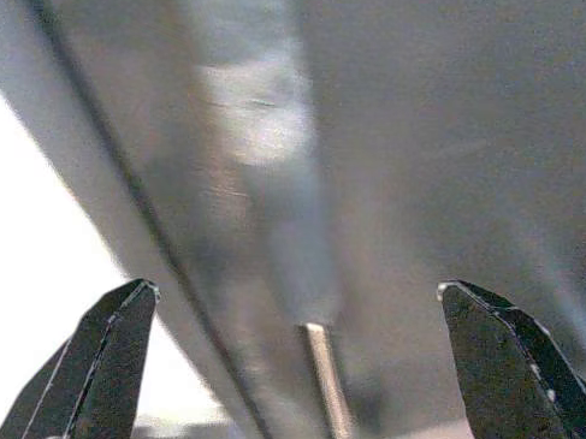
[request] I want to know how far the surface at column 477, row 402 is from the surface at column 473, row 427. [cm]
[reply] approximately 0.5 cm
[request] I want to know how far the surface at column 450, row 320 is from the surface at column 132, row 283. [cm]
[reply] approximately 7.2 cm
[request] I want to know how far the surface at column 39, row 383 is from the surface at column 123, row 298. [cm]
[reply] approximately 2.5 cm
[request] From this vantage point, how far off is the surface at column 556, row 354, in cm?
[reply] approximately 8.0 cm
